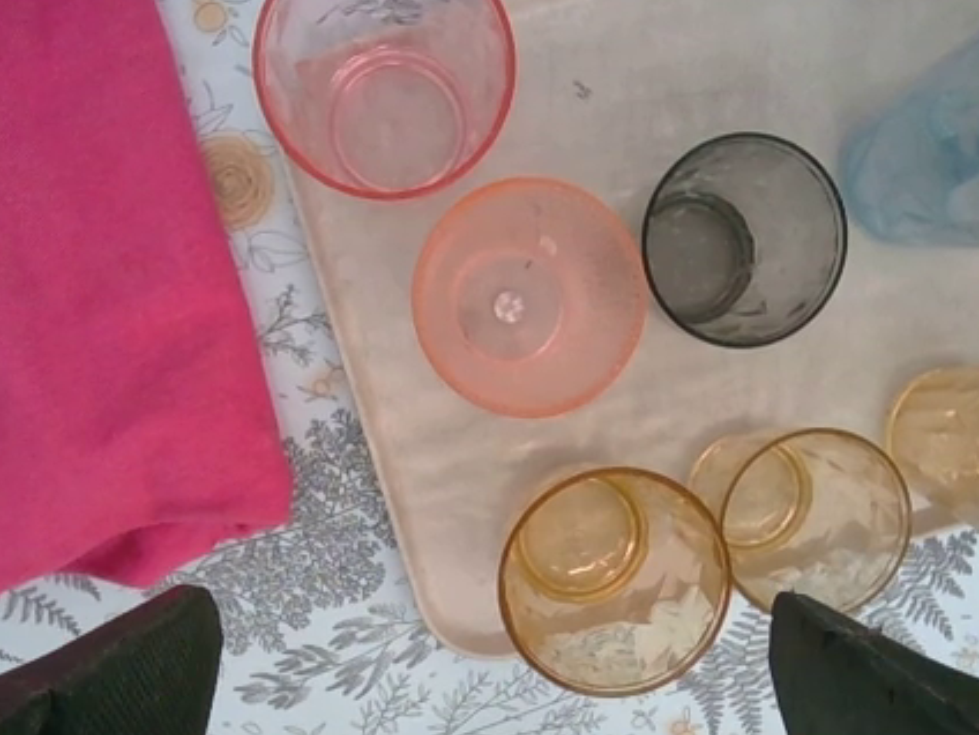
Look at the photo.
Q1. tcp to the tray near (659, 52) along the approach axis, how far
Tell me briefly.
A1. Approximately 30.3 cm.

Q2. tcp to the pink faceted tumbler along the approach axis, how far
Tell me briefly.
A2. Approximately 29.0 cm.

Q3. tcp to the bright pink cloth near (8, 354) along the approach axis, how far
Tell me briefly.
A3. Approximately 17.0 cm.

Q4. how far is the bright pink cloth off the gripper centerline, left or right? Tell me briefly.
A4. Roughly 17.9 cm left.

Q5. so is the pink faceted tumbler left of the tool tip or what
A5. yes

Q6. What's the left-right separation from the fingertips to the tray? Tell me briefly.
A6. It's 6.9 cm right.

